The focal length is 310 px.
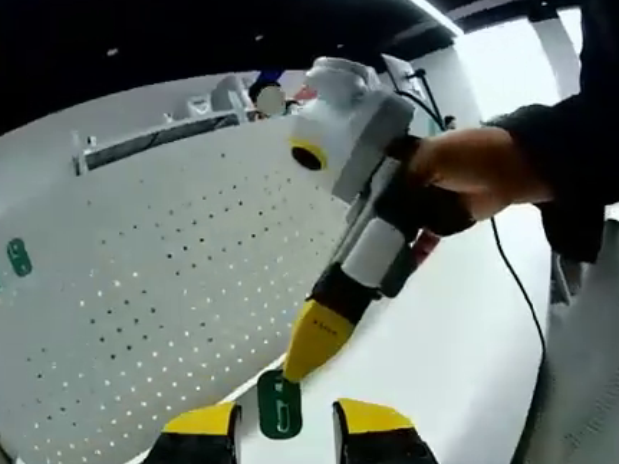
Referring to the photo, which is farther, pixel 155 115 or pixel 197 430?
pixel 155 115

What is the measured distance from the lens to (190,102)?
97.15 inches

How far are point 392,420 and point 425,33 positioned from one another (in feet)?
19.916

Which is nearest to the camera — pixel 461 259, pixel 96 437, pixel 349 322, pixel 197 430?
pixel 197 430

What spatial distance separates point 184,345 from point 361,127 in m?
0.343

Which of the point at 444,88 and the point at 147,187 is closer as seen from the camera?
the point at 147,187

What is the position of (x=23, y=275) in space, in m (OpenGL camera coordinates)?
(-0.324, -0.040, -0.229)

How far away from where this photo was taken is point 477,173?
0.171 m

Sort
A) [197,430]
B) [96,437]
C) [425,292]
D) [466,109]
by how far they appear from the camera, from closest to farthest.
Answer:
[197,430], [96,437], [425,292], [466,109]

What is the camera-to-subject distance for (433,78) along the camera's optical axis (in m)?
5.203

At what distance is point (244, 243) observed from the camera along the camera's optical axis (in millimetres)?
433

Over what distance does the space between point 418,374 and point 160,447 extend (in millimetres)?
339

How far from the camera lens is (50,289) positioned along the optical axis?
0.251 meters

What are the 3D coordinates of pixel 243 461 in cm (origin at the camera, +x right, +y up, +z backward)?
(-7.1, -26.0, -26.8)

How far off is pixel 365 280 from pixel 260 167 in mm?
357

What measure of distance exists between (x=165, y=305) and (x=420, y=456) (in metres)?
0.359

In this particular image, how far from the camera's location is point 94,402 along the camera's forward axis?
0.262m

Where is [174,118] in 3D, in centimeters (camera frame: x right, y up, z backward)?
(-139.7, 123.7, -285.0)

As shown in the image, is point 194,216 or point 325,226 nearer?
point 194,216

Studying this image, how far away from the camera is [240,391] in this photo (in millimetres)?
403

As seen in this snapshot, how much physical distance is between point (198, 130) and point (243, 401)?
2859 mm

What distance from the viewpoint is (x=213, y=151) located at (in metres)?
0.412

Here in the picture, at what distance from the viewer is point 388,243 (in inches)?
5.65
